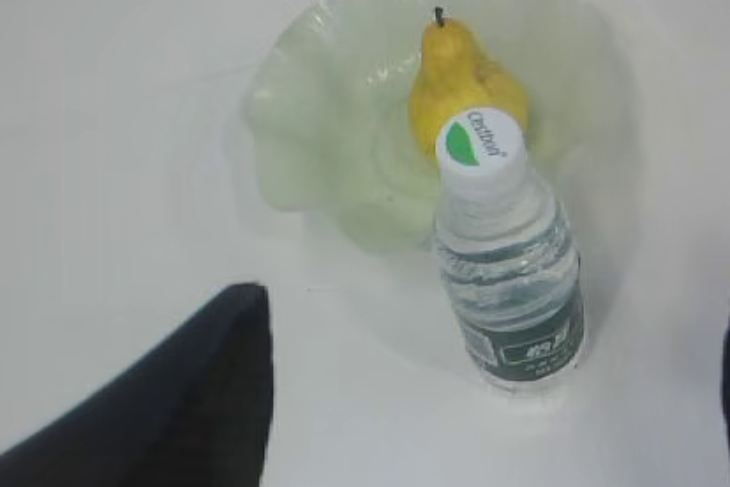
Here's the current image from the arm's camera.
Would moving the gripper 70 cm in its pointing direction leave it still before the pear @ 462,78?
No.
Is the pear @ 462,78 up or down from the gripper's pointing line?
Down.
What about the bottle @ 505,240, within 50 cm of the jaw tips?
Yes.
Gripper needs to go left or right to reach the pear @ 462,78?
Left.
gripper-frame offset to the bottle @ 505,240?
Right 0.6 cm, then down 8.9 cm, then forward 18.9 cm.
